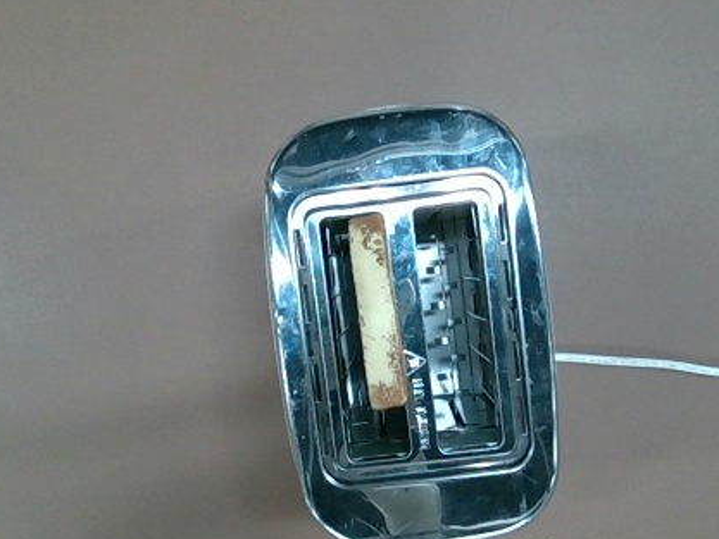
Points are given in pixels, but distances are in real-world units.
Measure the straight-line distance from pixel (656, 18) to pixel (628, 68). A rough figure will do.
The direct distance between pixel (656, 18) and pixel (628, 68) works out to 4 cm.
which is nearer, pixel (40, 236) or pixel (271, 198)
In the comparison between pixel (40, 236) and pixel (271, 198), the closer to the camera is pixel (271, 198).
Tell me the distance from the camera to pixel (485, 23). A rough figure will do.
The camera is separated from pixel (485, 23) by 55 cm.
